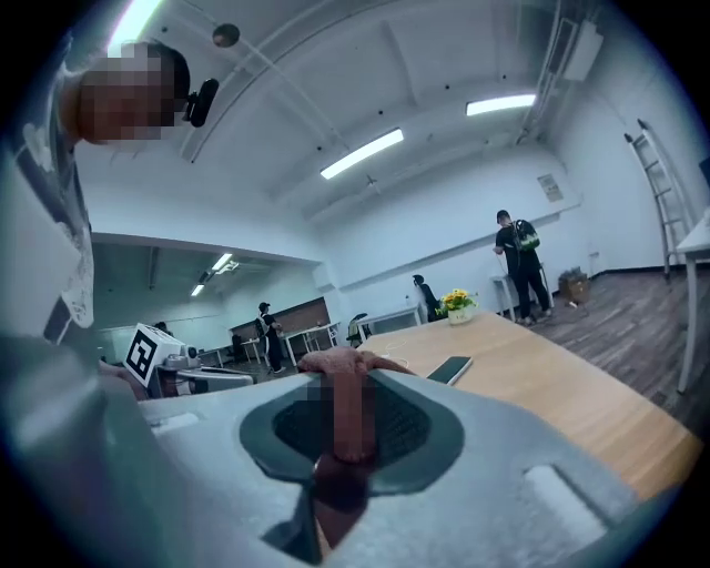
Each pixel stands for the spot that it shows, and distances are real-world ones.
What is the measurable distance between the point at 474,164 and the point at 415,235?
1.892 meters

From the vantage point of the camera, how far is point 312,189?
2835 millimetres

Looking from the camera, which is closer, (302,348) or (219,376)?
(219,376)

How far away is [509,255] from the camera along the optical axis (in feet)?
5.798

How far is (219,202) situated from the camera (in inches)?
68.95

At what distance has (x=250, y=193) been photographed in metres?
2.243

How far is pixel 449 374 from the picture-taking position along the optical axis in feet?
1.202

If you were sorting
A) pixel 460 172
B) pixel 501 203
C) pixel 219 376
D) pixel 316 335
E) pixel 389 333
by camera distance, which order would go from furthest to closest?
pixel 316 335
pixel 460 172
pixel 501 203
pixel 389 333
pixel 219 376

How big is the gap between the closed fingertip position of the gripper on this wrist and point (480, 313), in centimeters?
99.0

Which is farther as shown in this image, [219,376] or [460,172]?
[460,172]

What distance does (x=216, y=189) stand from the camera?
1.732 metres

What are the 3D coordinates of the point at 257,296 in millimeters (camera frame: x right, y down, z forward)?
(-3017, 356, 4686)

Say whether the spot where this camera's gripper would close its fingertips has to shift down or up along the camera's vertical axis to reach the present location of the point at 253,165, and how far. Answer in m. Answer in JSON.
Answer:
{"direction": "up", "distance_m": 1.885}

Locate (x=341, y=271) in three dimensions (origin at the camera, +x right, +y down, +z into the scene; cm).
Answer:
(-33.3, -30.1, 360.2)

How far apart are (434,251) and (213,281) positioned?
21.563 ft

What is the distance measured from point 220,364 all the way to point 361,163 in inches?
281.43

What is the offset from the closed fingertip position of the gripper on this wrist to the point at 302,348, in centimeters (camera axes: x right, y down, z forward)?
(-143.5, 164.7, 407.6)

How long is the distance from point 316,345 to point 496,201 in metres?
4.911

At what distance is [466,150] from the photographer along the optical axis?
2262mm

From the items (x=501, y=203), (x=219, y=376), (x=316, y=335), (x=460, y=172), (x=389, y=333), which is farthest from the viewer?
(x=316, y=335)

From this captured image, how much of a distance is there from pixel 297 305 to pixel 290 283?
2.013 ft

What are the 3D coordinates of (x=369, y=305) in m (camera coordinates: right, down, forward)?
(0.283, 0.432, 3.480)

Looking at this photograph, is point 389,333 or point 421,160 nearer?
point 389,333

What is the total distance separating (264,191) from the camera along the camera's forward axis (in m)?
2.536

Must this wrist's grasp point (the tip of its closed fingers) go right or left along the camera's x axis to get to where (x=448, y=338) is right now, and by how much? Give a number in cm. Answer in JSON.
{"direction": "right", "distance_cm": 40.4}

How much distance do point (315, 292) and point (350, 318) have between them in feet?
3.388

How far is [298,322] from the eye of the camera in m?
4.151
